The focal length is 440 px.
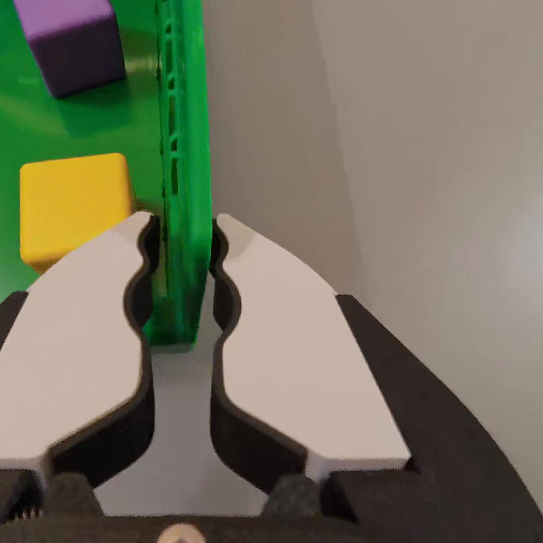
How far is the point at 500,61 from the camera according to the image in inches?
10.43

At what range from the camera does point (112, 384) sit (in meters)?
0.071

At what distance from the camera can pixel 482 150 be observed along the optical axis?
0.805 feet

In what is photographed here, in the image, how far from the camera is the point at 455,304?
217 mm

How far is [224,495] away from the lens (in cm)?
17.6
